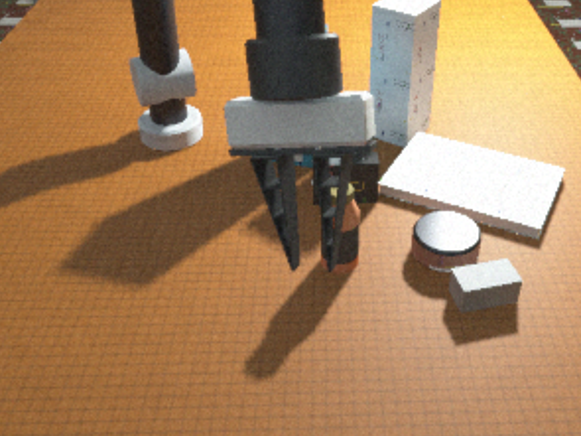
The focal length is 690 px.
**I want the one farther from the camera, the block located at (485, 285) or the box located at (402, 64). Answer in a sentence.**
The more distant is the box.

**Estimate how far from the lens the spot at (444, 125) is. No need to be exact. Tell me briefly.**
Maybe 1093 mm.

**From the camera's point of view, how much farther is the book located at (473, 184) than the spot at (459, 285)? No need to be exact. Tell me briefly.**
Approximately 174 mm.

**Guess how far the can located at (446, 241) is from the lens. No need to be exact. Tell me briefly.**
811 mm or so.

